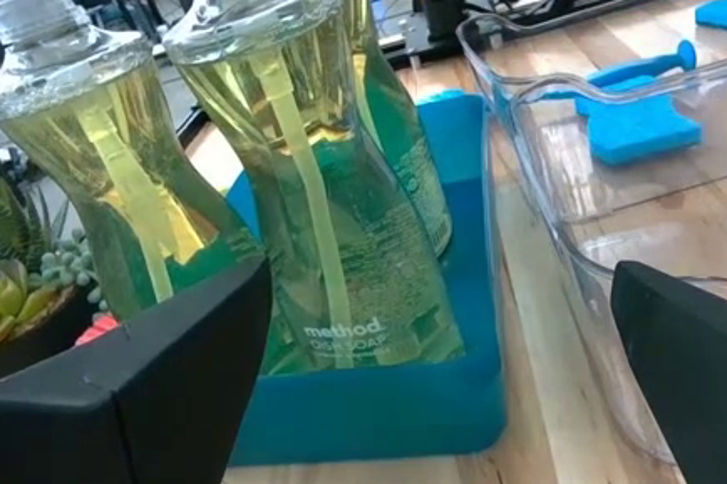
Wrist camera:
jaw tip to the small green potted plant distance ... 34.4 cm
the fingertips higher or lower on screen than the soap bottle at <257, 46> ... lower
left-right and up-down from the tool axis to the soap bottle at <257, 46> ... 5.6 cm to the left, 4.1 cm up
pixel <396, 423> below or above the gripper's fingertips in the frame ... below
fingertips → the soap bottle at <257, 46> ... 10.3 cm
